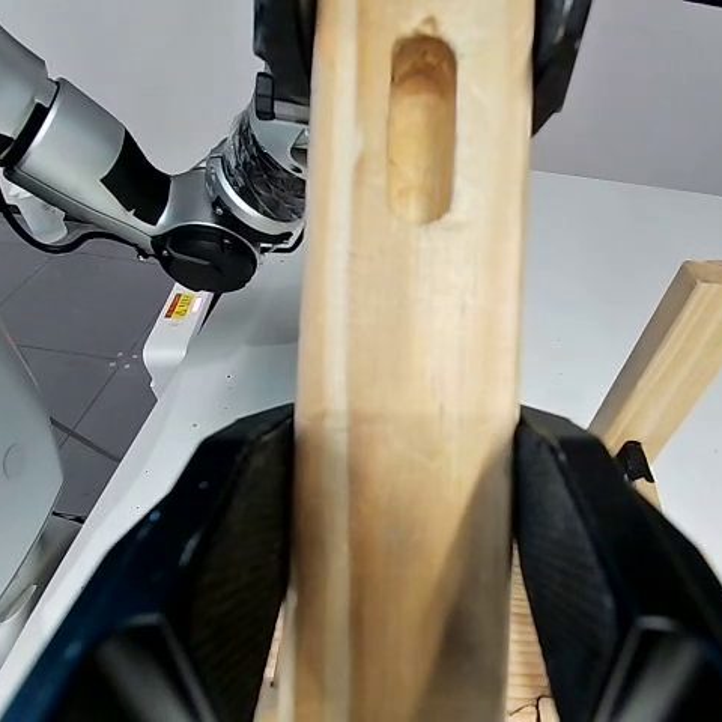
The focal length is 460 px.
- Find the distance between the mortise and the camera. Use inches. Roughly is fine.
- 3 inches
